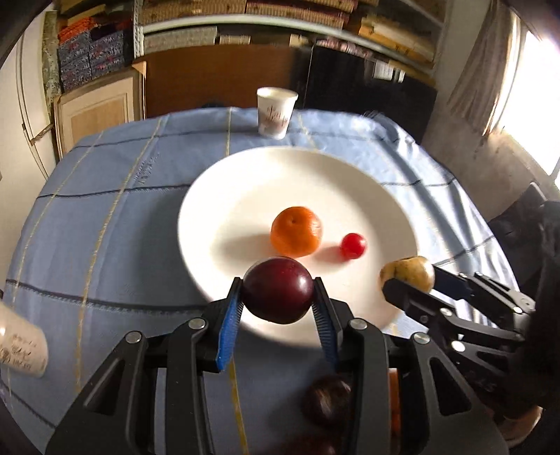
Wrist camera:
If the gripper were lined up over the tan fruit at pixel 415,271 but meant to reach the paper cup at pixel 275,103, which way should it shift in the image, left or right? -> left
True or false: from the camera, it is false that the tan fruit at pixel 415,271 is left of the red fruit at pixel 277,291? -> true
